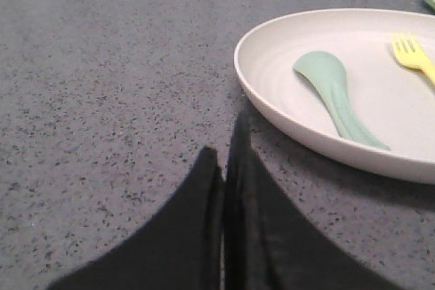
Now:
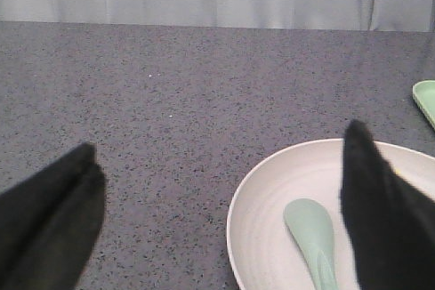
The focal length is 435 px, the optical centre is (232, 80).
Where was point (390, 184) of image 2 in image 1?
on the gripper
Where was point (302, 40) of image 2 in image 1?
out of view
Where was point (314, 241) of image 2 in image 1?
[326, 76]
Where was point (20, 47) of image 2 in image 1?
out of view
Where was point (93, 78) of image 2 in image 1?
out of view
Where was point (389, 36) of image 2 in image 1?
out of view
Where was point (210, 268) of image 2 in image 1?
[217, 104]
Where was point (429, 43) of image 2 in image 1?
out of view
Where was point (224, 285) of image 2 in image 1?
[232, 115]
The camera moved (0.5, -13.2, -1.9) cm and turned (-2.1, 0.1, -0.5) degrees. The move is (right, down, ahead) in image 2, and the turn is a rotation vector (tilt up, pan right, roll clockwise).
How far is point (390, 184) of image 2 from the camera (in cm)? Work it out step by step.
In image 1: it moves with the camera, so can't triangulate
Estimated depth ≈ 9.1 cm
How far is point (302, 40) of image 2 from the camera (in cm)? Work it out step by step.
In image 1: out of view, so can't triangulate
Estimated depth ≈ 69.3 cm
